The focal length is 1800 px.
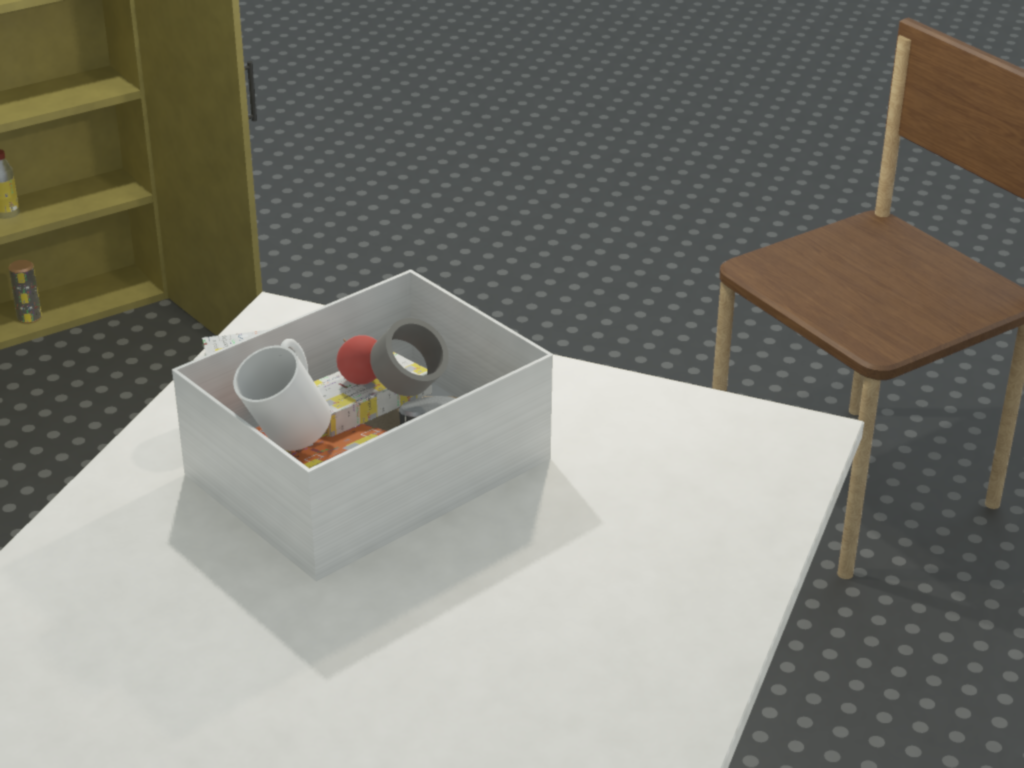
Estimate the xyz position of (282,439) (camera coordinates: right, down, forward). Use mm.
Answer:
(-294, 71, 2302)

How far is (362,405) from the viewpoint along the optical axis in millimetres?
2391

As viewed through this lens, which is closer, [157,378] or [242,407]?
[242,407]

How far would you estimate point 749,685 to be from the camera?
210.1 centimetres

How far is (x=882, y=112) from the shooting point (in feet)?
16.18

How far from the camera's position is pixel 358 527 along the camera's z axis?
2.27 m

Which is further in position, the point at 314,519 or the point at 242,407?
the point at 242,407

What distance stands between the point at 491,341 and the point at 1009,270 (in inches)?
83.17

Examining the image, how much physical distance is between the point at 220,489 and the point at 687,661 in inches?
26.21

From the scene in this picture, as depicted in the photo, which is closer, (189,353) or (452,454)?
(452,454)

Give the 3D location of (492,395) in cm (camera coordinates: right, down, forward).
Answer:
(-2.5, 1.5, 233.5)

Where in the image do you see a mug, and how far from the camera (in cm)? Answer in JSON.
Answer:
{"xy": [290, 408], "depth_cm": 226.0}

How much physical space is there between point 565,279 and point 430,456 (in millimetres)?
1900

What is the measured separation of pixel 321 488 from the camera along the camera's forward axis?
7.182 feet

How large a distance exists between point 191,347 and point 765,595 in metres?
1.98

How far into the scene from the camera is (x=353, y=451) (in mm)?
2200

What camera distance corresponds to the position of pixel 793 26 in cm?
544.3

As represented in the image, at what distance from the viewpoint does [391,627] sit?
7.161 feet
